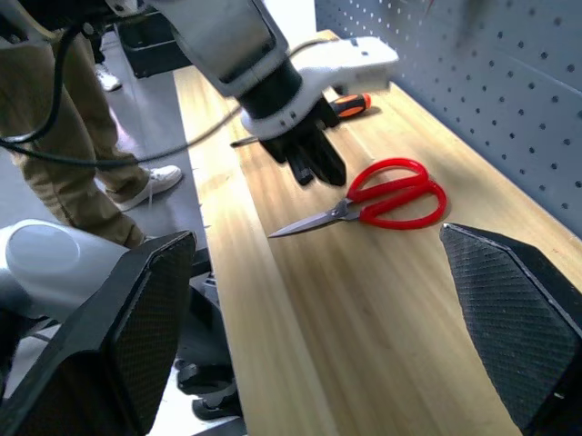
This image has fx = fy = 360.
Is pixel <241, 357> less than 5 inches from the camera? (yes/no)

No

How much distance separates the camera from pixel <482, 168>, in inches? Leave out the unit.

14.0

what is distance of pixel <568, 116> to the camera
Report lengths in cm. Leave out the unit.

27.0

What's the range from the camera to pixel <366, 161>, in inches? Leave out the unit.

15.1

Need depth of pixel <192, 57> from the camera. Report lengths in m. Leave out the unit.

0.220

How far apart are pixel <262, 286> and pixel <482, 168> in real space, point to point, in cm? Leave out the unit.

24.8

